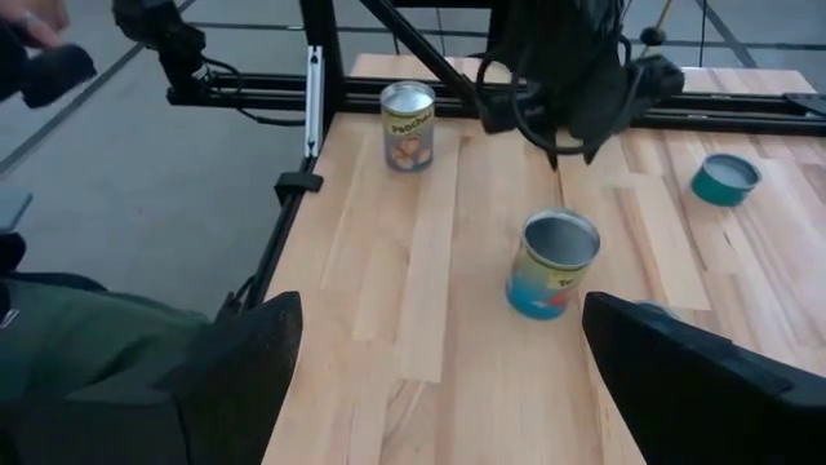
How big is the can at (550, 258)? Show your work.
Actual span ≈ 11.4 cm
Edge pixels: (523, 314), (573, 212)
Span in the image = √((573 − 523)² + (314 − 212)²) = 114 px
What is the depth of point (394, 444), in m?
0.360
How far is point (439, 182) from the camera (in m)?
0.563
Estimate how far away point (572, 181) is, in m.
0.558
